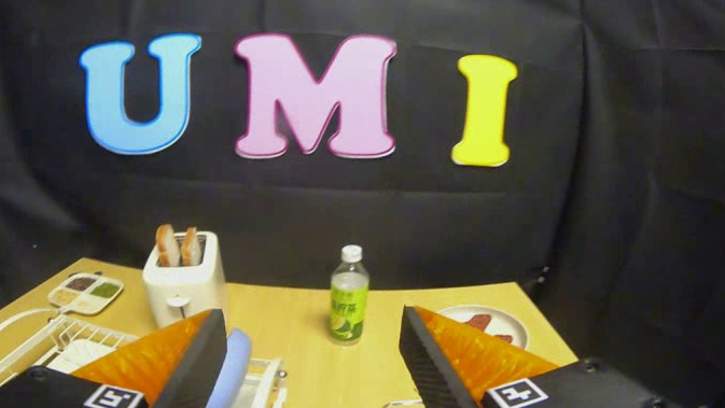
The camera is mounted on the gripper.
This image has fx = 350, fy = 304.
Which is farther away in this picture, the spot at pixel (427,195) or the spot at pixel (259,29)? -> the spot at pixel (427,195)
Need depth of the spot at pixel (391,23) from the camera. -> roughly 66.2 cm
Which of the two, the spot at pixel (157,391) or the spot at pixel (178,68), is further from the camera? -> the spot at pixel (178,68)
Estimate how far from the lens the spot at pixel (532,46) is. -> roughly 74.0 cm
